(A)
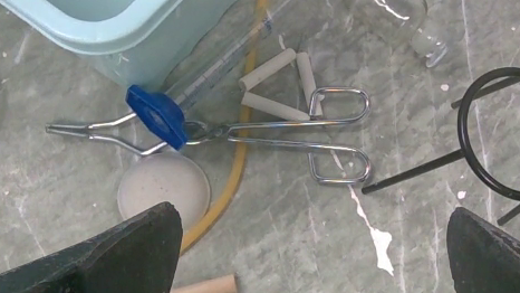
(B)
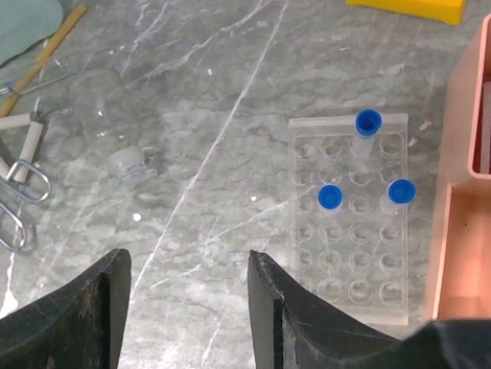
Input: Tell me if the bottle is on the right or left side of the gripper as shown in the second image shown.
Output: left
